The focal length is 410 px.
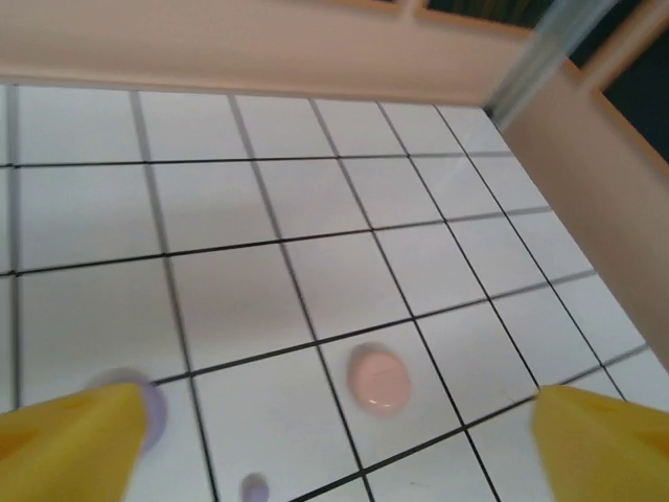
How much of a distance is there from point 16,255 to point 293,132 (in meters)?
0.28

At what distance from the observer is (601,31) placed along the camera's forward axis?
55.0 cm

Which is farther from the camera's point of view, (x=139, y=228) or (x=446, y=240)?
(x=446, y=240)

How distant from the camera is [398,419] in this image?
325 mm

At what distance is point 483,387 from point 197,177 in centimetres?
32.4

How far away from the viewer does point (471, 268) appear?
1.460 feet

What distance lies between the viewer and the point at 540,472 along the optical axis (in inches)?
13.43

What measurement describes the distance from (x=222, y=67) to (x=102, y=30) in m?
0.12

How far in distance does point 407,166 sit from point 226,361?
318mm

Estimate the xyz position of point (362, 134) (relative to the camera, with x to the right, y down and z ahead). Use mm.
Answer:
(36, -145, 505)

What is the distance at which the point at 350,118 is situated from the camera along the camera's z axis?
0.52m

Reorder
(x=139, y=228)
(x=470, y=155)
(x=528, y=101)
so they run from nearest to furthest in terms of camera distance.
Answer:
1. (x=139, y=228)
2. (x=470, y=155)
3. (x=528, y=101)

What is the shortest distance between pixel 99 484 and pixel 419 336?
0.32m

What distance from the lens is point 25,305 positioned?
0.28m

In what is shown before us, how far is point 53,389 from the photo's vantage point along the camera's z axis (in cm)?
25.9

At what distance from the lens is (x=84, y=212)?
1.079 feet

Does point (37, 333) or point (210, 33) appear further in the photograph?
point (210, 33)

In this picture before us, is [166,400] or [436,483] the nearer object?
[166,400]

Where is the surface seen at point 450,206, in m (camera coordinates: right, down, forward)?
(0.138, -0.055, 0.487)

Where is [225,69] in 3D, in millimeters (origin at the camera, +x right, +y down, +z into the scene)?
(-122, -208, 466)

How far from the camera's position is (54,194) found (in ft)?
1.08

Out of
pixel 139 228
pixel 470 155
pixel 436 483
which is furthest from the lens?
pixel 470 155

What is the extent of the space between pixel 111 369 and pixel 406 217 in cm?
31.2
